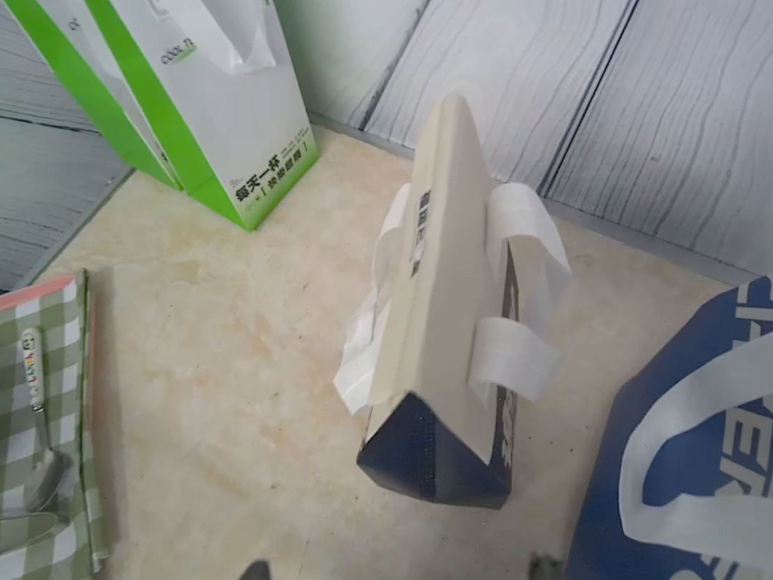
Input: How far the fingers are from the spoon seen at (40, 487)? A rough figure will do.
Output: 0.44 m
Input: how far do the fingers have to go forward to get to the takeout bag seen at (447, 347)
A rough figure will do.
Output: 0.08 m
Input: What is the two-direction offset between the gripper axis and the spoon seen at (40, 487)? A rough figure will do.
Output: Left: 0.30 m; down: 0.22 m
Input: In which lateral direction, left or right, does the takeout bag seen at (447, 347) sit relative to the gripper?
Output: Right
